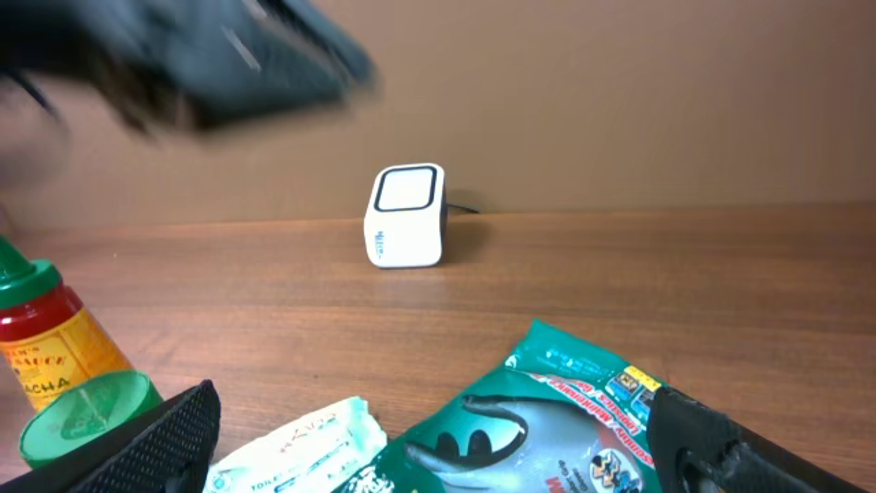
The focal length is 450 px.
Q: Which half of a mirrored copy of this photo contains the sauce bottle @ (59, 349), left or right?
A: right
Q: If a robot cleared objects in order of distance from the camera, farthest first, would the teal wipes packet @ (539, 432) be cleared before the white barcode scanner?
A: no
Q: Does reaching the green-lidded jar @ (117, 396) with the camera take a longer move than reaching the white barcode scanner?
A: no
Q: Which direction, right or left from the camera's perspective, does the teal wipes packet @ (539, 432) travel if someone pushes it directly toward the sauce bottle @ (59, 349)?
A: left
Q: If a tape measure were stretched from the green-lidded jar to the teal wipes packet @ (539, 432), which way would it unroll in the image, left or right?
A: right
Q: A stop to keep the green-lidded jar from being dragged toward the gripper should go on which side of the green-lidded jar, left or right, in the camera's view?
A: right
